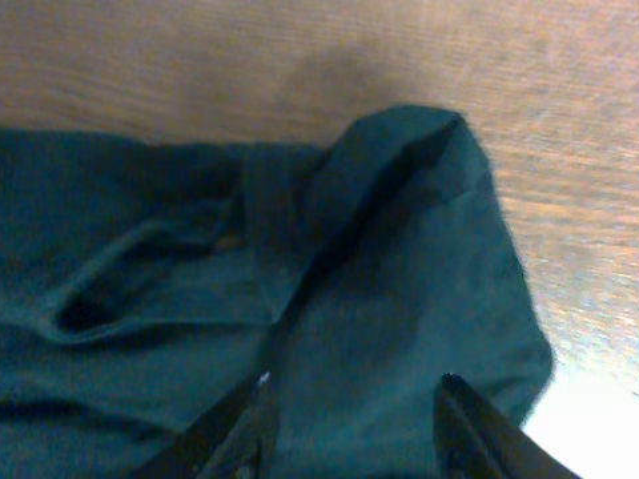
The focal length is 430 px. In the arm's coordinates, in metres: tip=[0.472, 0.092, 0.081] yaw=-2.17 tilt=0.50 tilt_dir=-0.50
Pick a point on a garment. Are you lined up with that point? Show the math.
Garment: pixel (151, 266)
Going straight down, the gripper lands at: (361, 349)
Offset right in the image ≈ -0.085 m
Offset up in the image ≈ 0.028 m
Image right, in the arm's axes = (cos(yaw), sin(yaw)) = (cos(-2.17), sin(-2.17)) = (-0.564, -0.826)
Image up, in the arm's axes = (-sin(yaw), cos(yaw)) = (0.826, -0.564)
Move = offset right × image right + offset up × image up = -0.085 × (-0.564, -0.826) + 0.028 × (0.826, -0.564) = (0.071, 0.054) m
Goal = tip + move = (0.472, 0.092) + (0.071, 0.054) = (0.543, 0.146) m
Length of the move = √(0.071² + 0.054²) = 0.089 m
Lined up (within 0.02 m)? 0.089 ≥ 0.02, so no
